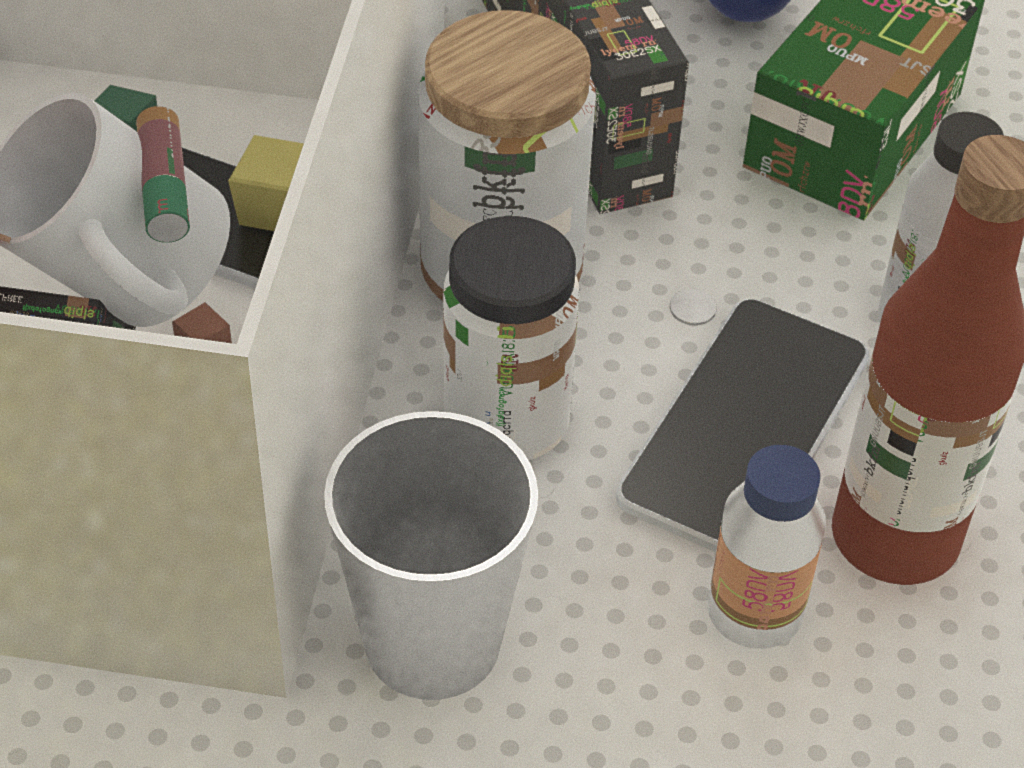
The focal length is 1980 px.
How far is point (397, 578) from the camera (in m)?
0.762
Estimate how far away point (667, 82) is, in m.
0.989
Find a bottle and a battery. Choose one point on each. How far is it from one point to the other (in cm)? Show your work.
Bottle: at (939, 382), depth ≈ 79.1 cm
Battery: at (163, 175), depth ≈ 82.9 cm
Offset in the image plane ≈ 32.8 cm
Depth offset = 82.9 - 79.1 = 3.8 cm
Distance = √(offset in the image plane² + depth offset²) = √(32.8² + 3.8²) = 33.0 cm
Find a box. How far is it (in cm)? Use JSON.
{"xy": [858, 95], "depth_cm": 100.9}
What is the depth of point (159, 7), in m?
1.062
